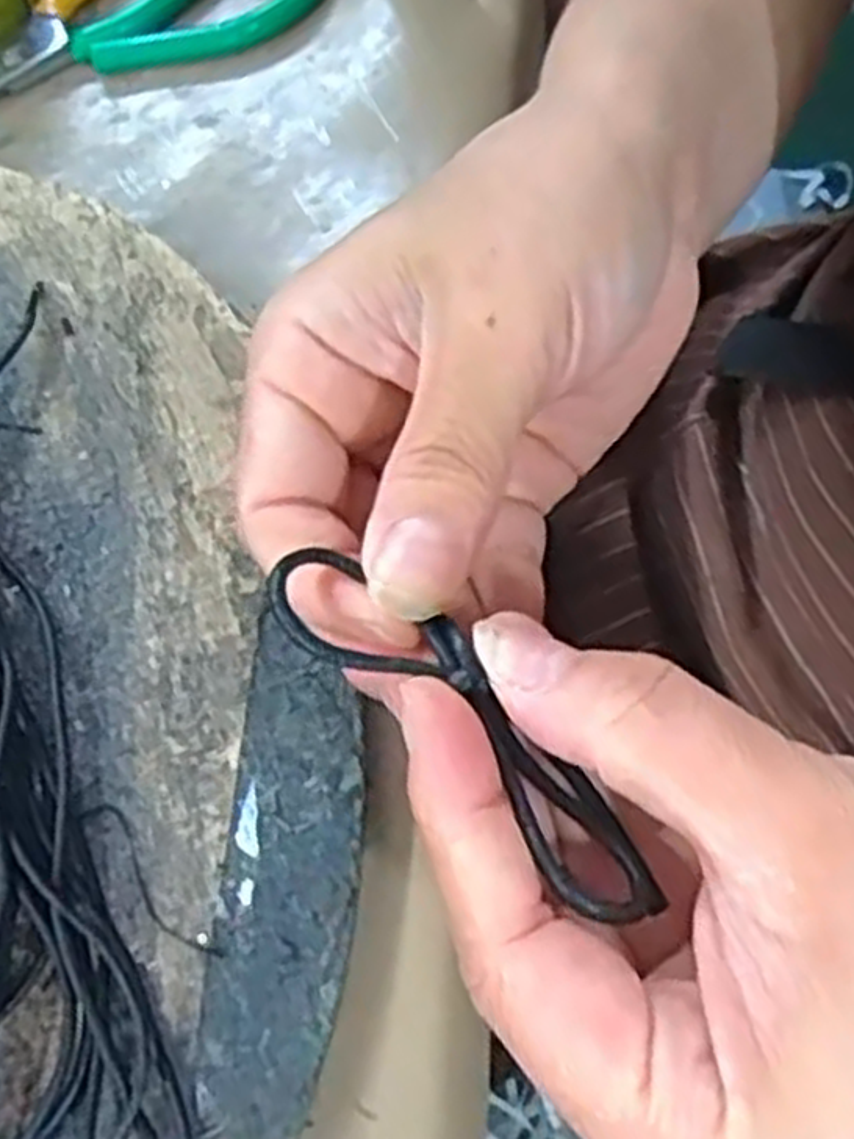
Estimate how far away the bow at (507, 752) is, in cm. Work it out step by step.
Edges: (294, 551), (661, 913)
Actual span ≈ 8.0 cm
Span in pixels = sqrt((661 - 294)^2 + (913 - 551)^2) = 515 px
Focal length ≈ 1140 px
Depth = focal length * actual span / span in pixels = 1140 * 8.0 / 515 = 17.7 cm
